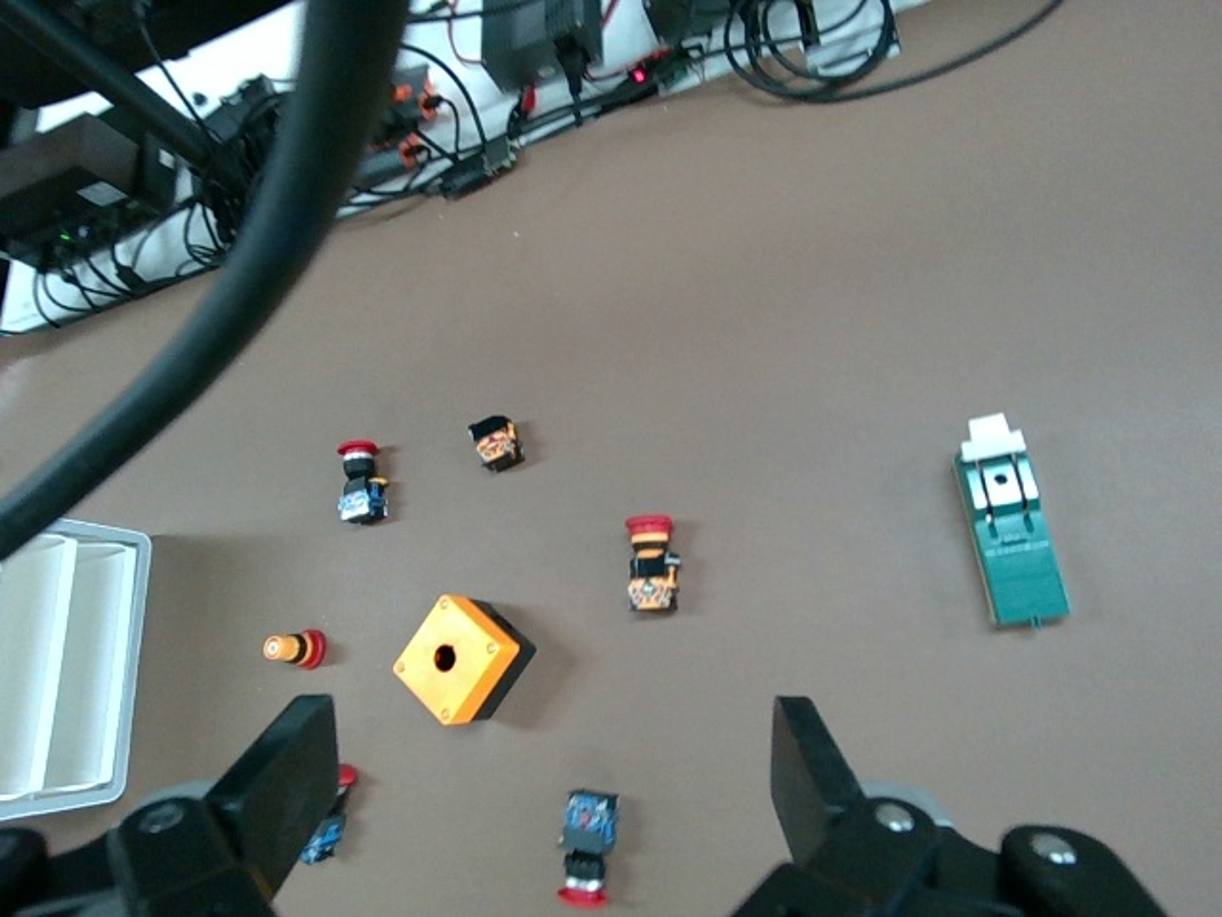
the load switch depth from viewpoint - 0.49 m
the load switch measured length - 0.14 m
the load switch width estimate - 0.05 m
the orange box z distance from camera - 0.59 m
